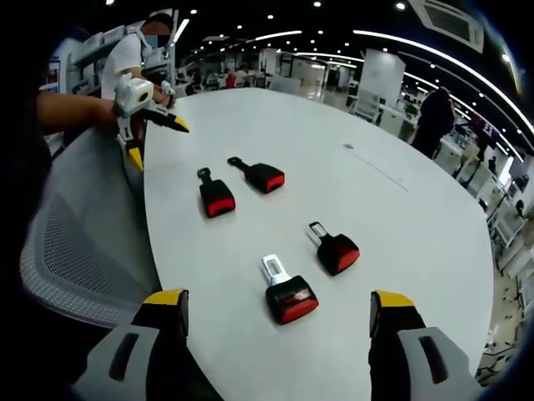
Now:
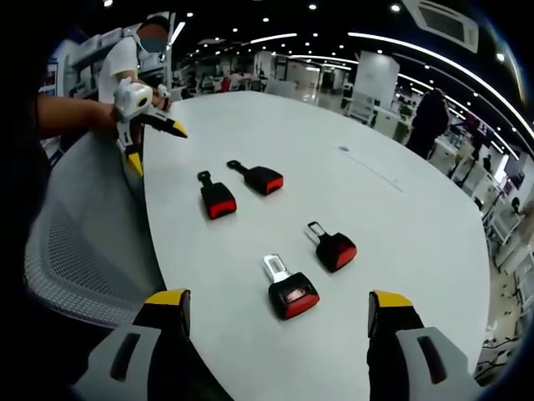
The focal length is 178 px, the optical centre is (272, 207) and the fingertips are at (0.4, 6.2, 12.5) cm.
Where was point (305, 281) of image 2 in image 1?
[304, 285]
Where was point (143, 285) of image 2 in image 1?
[143, 283]
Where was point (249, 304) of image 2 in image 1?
[248, 306]
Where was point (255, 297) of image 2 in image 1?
[252, 300]
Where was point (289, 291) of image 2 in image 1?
[287, 294]
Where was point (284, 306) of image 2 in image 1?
[282, 310]
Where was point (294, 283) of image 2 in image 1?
[292, 287]
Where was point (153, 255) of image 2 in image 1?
[150, 254]
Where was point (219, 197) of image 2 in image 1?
[218, 195]
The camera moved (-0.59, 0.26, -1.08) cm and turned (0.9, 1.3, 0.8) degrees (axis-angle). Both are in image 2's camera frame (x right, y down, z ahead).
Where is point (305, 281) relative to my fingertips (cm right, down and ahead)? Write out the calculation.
In image 1: (304, 285)
Lens distortion: small
With the camera's turn undone = (304, 285) rotated by (-0.9, -1.3, -0.8) degrees = (301, 288)
Disparity in y = 288 - 281 = 7 px, too small to triangulate
Depth ≈ 19.8 cm
Right of the camera ≈ 4.0 cm
Down from the camera ≈ 9.0 cm
From the fingertips = (right, down, depth) - fingertips = (4.0, 9.0, 19.8) - (0.4, 6.2, 12.5) = (3.6, 2.8, 7.3) cm
Would the fingertips close on that exact spot? no
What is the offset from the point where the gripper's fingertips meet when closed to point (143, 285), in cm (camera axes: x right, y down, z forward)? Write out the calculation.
In image 1: (143, 283)
Lens distortion: too large to triangulate
Depth ≈ 18.1 cm
Right of the camera ≈ -17.9 cm
Down from the camera ≈ 10.8 cm
From the fingertips = (right, down, depth) - fingertips = (-17.9, 10.8, 18.1) - (0.4, 6.2, 12.5) = (-18.3, 4.6, 5.6) cm
Would the fingertips close on that exact spot? no
